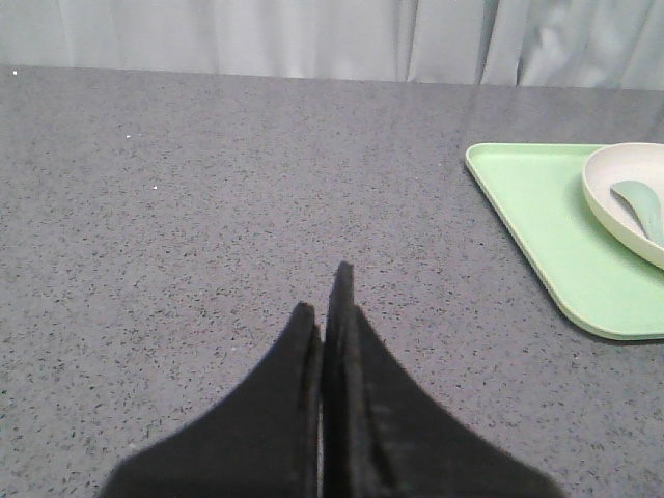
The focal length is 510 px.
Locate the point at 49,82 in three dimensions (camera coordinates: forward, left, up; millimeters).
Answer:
(612, 338, 171)

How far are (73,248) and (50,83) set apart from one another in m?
0.327

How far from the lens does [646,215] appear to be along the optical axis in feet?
1.490

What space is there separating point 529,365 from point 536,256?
111 millimetres

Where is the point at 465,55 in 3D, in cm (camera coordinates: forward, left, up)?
(71.3, -18.5, 23.8)

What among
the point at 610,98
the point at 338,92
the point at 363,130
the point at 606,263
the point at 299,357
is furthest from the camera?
the point at 610,98

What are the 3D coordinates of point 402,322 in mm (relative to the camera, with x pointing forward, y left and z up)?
(349, -48, -66)

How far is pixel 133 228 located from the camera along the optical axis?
407mm

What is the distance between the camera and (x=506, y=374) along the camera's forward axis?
0.322 metres

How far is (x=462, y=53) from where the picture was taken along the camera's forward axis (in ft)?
2.332

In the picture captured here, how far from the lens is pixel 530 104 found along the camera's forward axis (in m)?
0.691

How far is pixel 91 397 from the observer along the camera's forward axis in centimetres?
28.6

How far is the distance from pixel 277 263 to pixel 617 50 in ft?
2.092

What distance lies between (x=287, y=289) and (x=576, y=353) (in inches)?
7.87

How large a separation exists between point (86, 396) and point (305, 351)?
241 mm

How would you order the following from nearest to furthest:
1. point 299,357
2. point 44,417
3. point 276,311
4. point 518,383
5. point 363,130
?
point 299,357 < point 44,417 < point 518,383 < point 276,311 < point 363,130

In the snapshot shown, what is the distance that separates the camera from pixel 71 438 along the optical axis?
0.873ft

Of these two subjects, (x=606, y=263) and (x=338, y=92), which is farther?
(x=338, y=92)

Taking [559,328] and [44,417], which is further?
[559,328]

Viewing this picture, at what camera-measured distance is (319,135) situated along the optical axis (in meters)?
0.566

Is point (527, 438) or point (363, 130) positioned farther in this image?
point (363, 130)

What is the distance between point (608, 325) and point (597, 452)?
0.107 metres

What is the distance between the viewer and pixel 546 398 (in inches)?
12.24
